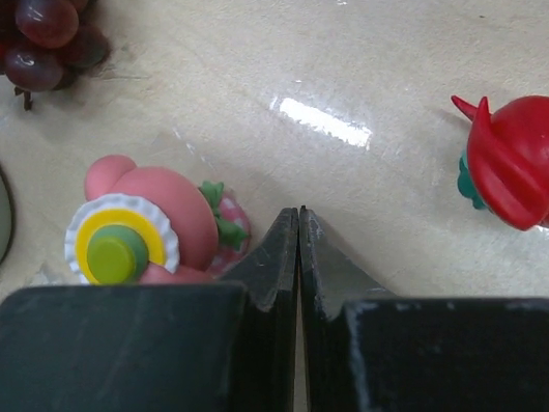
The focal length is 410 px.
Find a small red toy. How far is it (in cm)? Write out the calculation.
Pixel: (541, 158)
Edge pixels: (536, 95), (536, 224)
Span in the image = 224 − 95 = 129 px
Actual span ≈ 3.2 cm
Distance = focal length × actual span / span in the image = 410 × 3.2 / 129 = 10.2 cm
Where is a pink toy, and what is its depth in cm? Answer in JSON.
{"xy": [147, 227], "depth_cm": 10.7}
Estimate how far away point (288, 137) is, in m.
0.160
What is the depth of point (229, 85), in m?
0.169
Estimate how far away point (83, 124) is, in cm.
18.4
